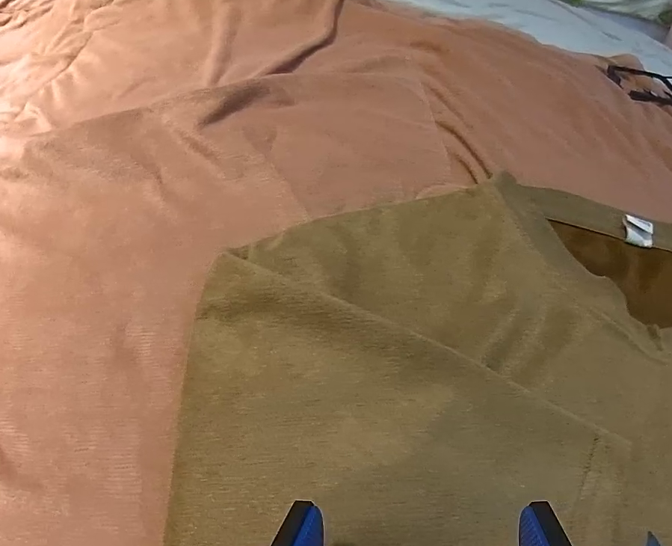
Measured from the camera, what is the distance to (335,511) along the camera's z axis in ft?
0.45

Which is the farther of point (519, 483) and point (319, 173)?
point (319, 173)

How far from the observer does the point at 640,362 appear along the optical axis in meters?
0.20

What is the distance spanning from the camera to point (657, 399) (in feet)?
0.59

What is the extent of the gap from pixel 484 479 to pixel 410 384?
0.155 feet

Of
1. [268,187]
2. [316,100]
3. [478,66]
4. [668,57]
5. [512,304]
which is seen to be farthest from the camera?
[668,57]

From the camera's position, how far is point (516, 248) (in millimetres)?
230

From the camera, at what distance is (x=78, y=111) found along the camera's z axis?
1.113 feet

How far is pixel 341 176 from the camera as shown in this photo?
0.27m

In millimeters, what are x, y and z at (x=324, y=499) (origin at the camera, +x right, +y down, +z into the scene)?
(-6, 75, 141)

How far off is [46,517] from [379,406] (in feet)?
0.47

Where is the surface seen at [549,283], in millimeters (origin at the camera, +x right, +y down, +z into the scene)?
(108, 2, 219)

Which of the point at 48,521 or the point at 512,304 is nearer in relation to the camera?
the point at 48,521

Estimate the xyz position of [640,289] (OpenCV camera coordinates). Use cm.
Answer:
(17.7, 0.1, 23.1)

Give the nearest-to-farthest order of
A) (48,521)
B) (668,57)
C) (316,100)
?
(48,521), (316,100), (668,57)

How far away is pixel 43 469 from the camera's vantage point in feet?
0.50

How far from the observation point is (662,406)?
0.582ft

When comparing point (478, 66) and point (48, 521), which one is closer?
point (48, 521)

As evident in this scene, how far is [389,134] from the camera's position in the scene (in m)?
0.30

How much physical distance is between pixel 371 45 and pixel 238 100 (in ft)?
0.65

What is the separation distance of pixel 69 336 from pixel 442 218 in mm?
197

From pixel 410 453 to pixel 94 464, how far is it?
0.13 metres

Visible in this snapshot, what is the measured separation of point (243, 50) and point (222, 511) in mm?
404
